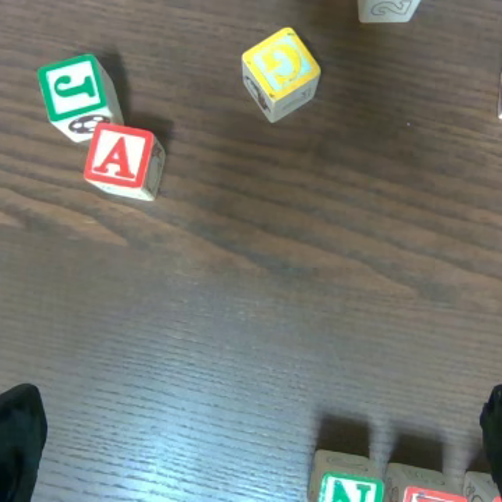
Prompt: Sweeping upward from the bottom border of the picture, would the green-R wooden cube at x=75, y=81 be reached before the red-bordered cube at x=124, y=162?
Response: No.

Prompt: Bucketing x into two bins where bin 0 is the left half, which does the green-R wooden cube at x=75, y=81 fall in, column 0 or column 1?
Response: Column 0.

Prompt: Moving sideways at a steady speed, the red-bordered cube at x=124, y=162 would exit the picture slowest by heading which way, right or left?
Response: Right.

